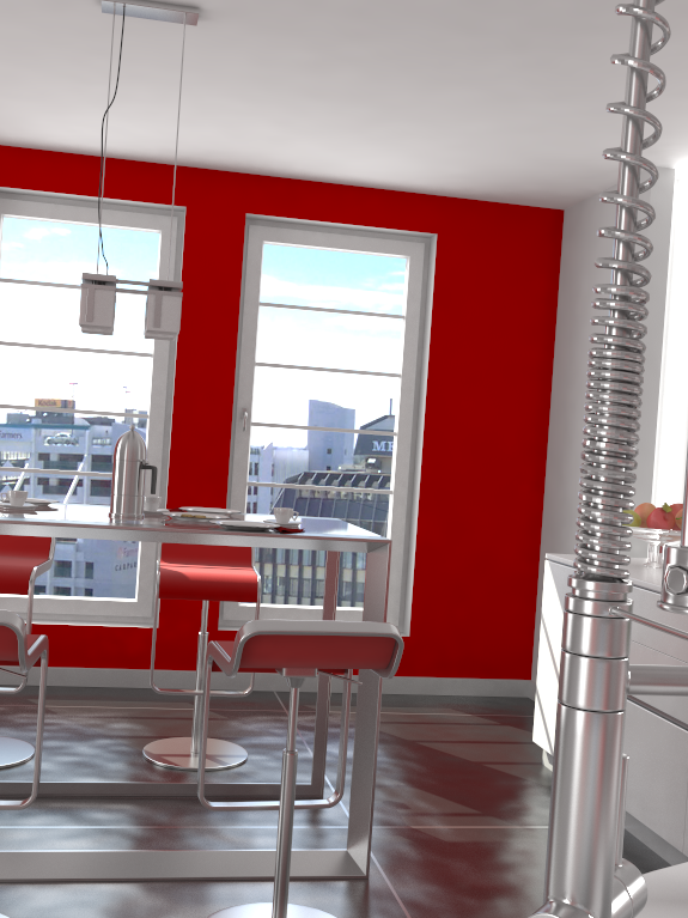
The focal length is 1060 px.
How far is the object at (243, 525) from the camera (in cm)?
316.4
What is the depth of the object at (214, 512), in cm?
366.3
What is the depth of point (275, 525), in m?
3.37
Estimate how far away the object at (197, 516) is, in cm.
336.4
